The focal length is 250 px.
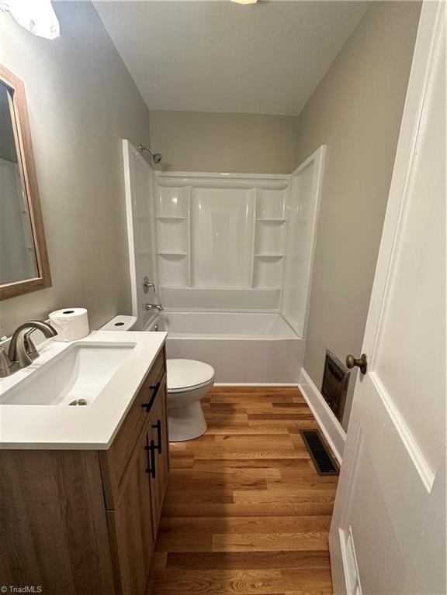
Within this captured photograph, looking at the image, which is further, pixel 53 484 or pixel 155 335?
pixel 155 335

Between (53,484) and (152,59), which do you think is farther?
(152,59)

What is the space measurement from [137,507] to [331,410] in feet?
4.42

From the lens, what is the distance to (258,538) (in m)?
1.12

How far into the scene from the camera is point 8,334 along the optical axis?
0.87 metres

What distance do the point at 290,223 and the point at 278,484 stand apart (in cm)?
236

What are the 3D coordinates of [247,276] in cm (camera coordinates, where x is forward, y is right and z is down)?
(297, 29, -25)

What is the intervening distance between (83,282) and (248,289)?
1.96 meters

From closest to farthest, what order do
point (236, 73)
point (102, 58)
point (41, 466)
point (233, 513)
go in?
point (41, 466) < point (233, 513) < point (102, 58) < point (236, 73)

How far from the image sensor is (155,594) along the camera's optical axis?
0.94 meters

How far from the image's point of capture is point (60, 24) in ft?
3.56

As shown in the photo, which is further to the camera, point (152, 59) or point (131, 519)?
point (152, 59)

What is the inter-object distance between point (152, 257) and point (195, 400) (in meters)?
1.69

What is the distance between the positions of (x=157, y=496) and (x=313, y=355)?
146 cm

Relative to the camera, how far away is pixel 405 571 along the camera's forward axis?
1.60 feet

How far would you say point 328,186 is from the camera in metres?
1.77

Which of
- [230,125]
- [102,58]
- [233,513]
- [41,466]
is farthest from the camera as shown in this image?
[230,125]

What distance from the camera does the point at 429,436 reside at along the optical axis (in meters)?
0.48

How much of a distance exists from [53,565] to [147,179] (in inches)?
102

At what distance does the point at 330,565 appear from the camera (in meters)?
1.03

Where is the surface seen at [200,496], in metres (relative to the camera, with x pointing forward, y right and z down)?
(1.29, -0.12, 1.05)

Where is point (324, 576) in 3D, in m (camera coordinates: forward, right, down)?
(1.01, 0.41, 1.14)

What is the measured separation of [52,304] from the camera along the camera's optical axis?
1.09 meters
